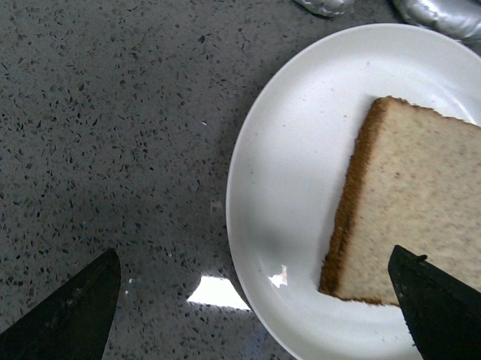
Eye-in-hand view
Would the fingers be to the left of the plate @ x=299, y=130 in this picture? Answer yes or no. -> Yes
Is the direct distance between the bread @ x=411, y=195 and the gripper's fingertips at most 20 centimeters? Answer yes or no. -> Yes
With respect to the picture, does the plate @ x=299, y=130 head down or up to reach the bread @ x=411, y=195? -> Down
